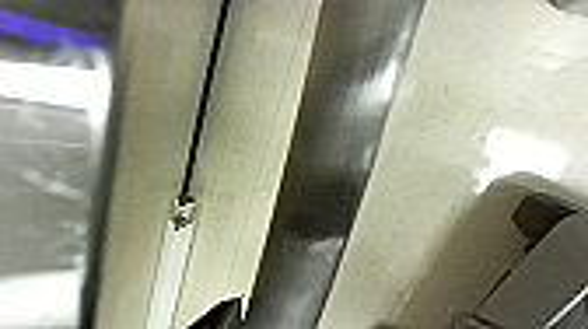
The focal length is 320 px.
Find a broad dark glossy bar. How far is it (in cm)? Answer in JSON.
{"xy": [337, 166], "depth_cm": 13.7}
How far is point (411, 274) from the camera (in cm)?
73.0
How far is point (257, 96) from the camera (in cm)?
81.5
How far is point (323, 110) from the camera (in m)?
0.13
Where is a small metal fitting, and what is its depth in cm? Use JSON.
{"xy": [183, 211], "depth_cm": 90.0}
